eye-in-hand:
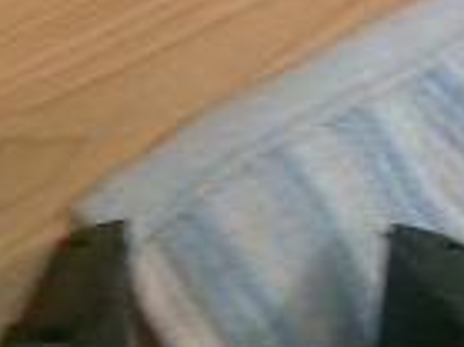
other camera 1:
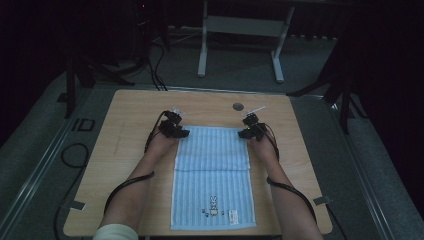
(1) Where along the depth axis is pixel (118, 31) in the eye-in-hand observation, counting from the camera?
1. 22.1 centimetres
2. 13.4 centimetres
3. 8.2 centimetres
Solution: 2
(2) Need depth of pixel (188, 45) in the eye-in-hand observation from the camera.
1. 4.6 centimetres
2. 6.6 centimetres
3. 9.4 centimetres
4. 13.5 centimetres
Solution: 4
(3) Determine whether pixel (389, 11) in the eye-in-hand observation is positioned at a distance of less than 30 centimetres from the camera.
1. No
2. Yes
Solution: 2
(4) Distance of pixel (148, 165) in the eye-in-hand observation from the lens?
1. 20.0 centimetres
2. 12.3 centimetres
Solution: 2
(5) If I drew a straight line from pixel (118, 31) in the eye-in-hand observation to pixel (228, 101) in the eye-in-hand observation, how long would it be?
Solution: 2.4 centimetres.
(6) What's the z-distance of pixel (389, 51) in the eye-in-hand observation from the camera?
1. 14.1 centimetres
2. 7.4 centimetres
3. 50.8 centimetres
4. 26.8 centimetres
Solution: 1
